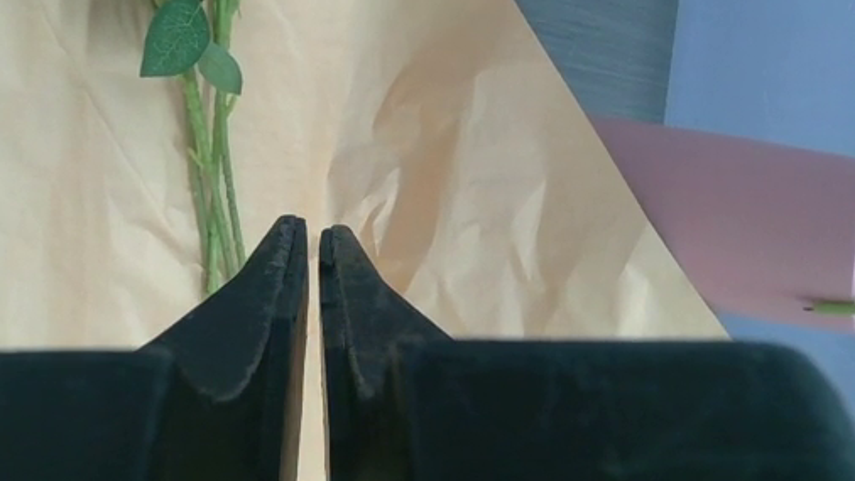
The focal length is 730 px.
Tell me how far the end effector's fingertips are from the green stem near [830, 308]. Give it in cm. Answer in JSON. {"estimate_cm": 32.5}
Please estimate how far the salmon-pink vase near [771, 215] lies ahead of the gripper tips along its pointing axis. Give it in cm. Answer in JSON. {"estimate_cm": 12.0}
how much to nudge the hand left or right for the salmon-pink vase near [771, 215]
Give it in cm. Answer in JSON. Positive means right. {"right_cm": 22.6}
